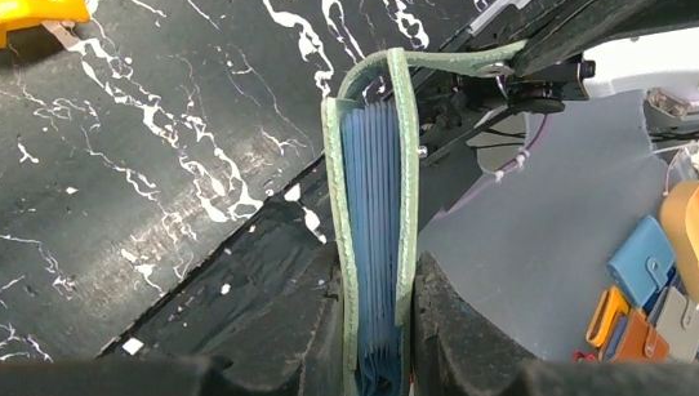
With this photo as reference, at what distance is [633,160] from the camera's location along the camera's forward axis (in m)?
0.720

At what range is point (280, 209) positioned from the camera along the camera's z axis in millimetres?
465

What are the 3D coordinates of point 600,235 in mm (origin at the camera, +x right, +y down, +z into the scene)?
(318, 47, 685)

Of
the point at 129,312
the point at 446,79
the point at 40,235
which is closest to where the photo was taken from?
the point at 40,235

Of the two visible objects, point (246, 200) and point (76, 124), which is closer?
point (76, 124)

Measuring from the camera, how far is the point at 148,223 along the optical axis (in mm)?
413

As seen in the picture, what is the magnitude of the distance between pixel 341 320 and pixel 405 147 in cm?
3.5

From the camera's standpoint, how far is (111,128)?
0.398m

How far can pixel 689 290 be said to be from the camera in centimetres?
75.9

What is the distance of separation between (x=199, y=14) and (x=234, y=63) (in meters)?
0.044

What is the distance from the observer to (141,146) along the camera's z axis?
1.340 feet

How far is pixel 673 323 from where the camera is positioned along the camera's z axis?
0.721 metres

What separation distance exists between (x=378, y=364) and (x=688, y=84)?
1.370ft

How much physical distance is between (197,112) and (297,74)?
90mm

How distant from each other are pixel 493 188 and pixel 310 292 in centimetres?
51.0

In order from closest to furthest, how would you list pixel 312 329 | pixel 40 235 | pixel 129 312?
1. pixel 312 329
2. pixel 40 235
3. pixel 129 312

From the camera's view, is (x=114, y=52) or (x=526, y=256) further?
(x=526, y=256)

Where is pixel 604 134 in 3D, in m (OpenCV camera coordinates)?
(0.325, -0.080, 0.685)

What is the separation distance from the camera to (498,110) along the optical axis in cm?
55.6

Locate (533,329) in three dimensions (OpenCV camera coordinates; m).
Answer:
(0.210, 0.150, 0.625)

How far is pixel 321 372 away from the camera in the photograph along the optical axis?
67mm

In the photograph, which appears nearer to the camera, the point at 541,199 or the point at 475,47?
the point at 475,47

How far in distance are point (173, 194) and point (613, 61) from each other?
0.351 meters
